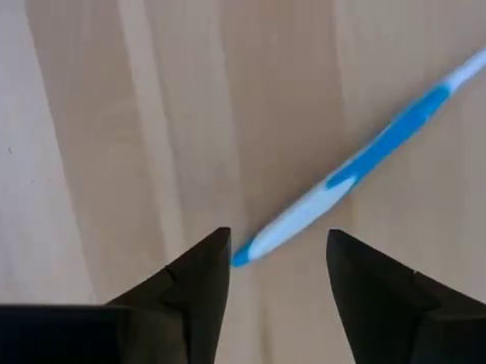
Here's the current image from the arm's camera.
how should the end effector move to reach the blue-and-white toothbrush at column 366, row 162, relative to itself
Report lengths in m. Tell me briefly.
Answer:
0.040 meters right, 0.017 meters up and 0.039 meters forward.
